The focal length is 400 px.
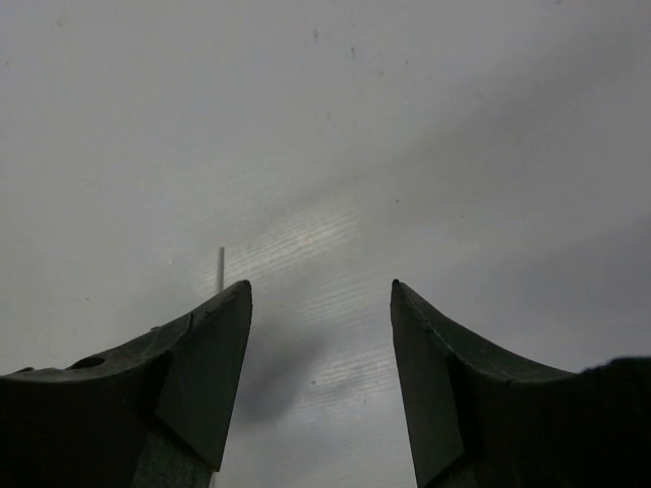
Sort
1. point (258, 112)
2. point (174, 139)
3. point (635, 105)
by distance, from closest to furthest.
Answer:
point (635, 105) → point (258, 112) → point (174, 139)

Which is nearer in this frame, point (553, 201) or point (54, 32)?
point (553, 201)

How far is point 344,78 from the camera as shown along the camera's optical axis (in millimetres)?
313

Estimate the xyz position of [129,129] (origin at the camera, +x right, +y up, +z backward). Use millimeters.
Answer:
(-193, 106, -374)

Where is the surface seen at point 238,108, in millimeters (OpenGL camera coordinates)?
(-82, 114, -340)

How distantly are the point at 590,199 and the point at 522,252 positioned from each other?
5.5 cm

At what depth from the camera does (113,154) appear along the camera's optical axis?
380 mm

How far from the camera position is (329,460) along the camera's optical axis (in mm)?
325

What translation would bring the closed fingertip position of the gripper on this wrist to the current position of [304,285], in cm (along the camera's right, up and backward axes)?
(-1.9, -1.7, -17.8)

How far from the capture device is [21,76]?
0.412 m

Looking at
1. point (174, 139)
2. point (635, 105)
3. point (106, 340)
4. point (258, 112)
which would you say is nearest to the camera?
point (635, 105)

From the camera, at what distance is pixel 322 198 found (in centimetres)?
32.1

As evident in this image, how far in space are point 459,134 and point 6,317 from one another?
493 mm

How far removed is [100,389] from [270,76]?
0.318 metres

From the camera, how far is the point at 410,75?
298 millimetres

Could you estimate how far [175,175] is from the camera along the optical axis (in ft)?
1.183

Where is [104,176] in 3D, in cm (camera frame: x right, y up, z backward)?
(-22.3, 6.3, -38.4)

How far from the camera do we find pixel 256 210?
1.108 ft

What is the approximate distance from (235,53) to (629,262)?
33.9 centimetres

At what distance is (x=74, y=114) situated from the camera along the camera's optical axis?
0.393m

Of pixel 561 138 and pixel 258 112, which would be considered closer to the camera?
pixel 561 138

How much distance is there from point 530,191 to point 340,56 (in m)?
0.176

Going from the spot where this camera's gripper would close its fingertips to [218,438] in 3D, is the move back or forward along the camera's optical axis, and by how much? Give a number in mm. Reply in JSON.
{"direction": "back", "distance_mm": 41}

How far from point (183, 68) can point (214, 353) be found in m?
0.328

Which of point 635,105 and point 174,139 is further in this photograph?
point 174,139

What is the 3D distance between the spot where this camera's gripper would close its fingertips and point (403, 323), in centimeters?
4.0

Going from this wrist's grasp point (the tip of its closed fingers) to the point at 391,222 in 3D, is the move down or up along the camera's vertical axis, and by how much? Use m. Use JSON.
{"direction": "up", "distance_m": 0.034}
